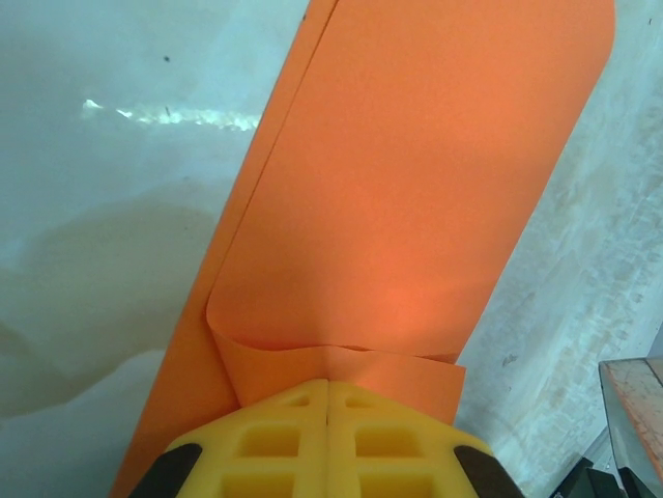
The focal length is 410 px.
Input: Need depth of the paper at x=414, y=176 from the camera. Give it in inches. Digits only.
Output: 3.5
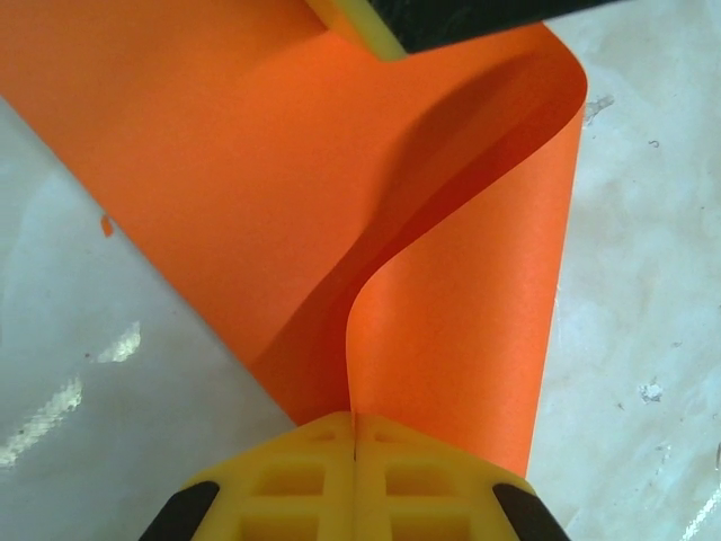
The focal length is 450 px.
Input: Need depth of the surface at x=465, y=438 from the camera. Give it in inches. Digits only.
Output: 4.0
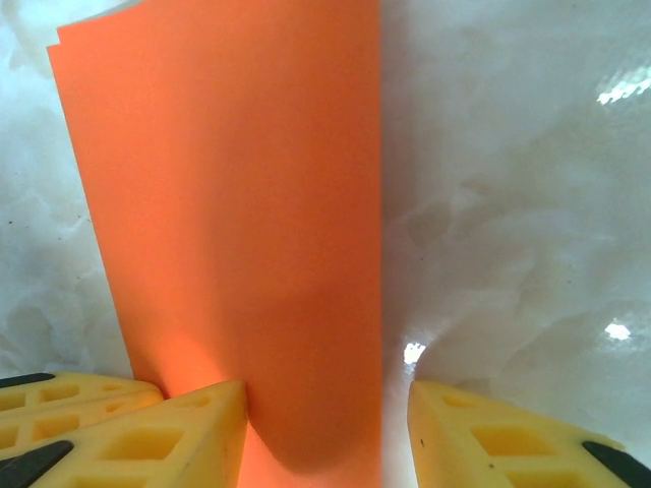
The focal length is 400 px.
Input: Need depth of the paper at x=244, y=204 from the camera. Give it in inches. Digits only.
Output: 3.6
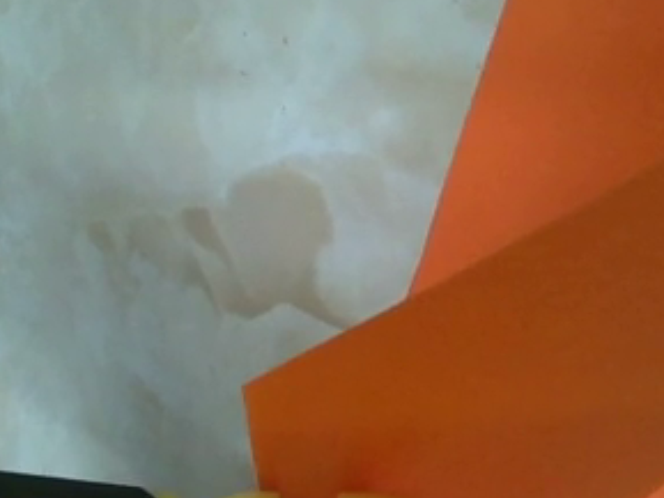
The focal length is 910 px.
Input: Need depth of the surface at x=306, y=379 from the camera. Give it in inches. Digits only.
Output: 3.6
